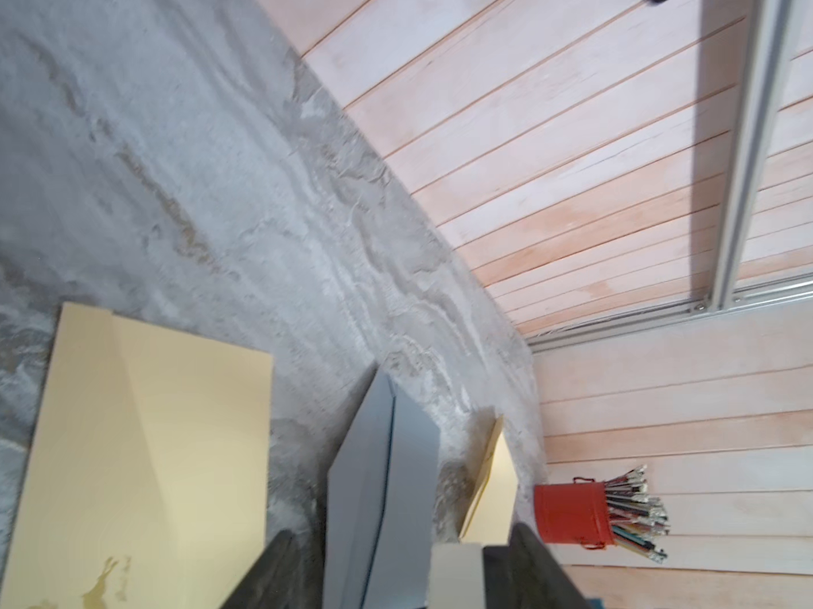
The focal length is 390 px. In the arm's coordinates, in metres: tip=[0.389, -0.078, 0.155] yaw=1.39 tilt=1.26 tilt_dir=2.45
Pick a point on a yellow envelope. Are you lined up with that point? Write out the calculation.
Yellow envelope: pixel (142, 508)
Going straight down, the gripper lands at: (127, 546)
Gap right in the picture ≈ 0.002 m
Gap up in the picture ≈ 0.014 m
Picture right, in the arm's axes = (cos(yaw), sin(yaw)) = (cos(1.39), sin(1.39)) = (0.180, 0.984)
Picture up, in the arm's axes = (-sin(yaw), cos(yaw)) = (-0.984, 0.180)
Move = gap right * picture right + gap up * picture up = 0.002 * (0.180, 0.984) + 0.014 * (-0.984, 0.180) = (-0.013, 0.004) m
Goal = tip + move = (0.389, -0.078) + (-0.013, 0.004) = (0.376, -0.074) m
Distance to move = sqrt((-0.013)^2 + 0.004^2) = 0.014 m
Lined up (within 0.02 m)? 0.014 < 0.02, so yes
